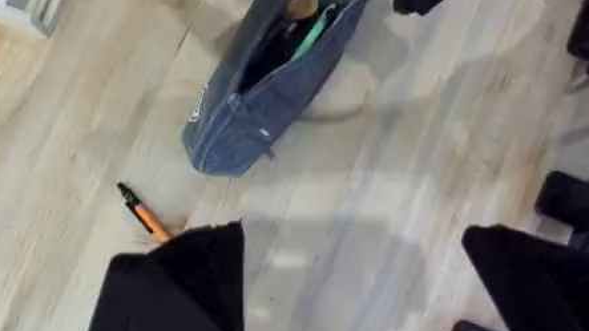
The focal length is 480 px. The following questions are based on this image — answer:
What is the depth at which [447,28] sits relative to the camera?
547 millimetres

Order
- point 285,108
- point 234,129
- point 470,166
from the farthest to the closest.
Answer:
point 470,166, point 285,108, point 234,129

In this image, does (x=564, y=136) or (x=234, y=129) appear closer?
(x=234, y=129)

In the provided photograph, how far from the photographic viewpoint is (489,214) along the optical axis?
508mm

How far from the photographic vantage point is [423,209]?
50.8 cm

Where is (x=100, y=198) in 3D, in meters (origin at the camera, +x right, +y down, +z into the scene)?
(-0.209, 0.035, 0.502)

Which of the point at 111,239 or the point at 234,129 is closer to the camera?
the point at 234,129

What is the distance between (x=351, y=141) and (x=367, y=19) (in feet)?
0.448

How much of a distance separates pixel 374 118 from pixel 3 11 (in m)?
0.411

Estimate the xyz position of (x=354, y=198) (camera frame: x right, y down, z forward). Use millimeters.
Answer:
(61, 35, 508)

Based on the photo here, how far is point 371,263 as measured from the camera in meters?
0.495

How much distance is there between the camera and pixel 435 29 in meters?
0.546

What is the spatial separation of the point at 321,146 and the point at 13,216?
13.38 inches

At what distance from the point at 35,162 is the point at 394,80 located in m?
0.399

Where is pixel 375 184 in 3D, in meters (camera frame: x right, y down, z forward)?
(0.083, 0.020, 0.512)

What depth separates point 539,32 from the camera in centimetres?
54.8

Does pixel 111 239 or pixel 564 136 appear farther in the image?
pixel 564 136

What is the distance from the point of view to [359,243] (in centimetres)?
49.9

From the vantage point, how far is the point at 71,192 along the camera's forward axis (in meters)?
0.502

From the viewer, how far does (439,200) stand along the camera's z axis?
51.0 cm

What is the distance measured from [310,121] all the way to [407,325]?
0.229 metres

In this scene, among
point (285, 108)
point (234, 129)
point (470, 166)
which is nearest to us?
point (234, 129)

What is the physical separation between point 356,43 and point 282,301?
0.936 ft
